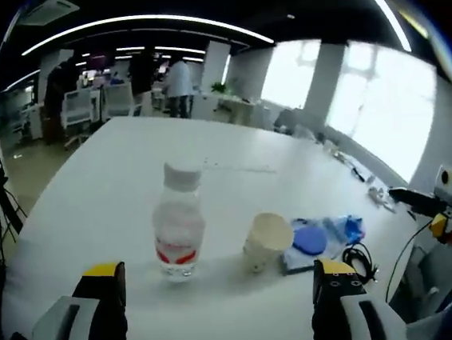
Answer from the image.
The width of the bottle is 0.049 m.
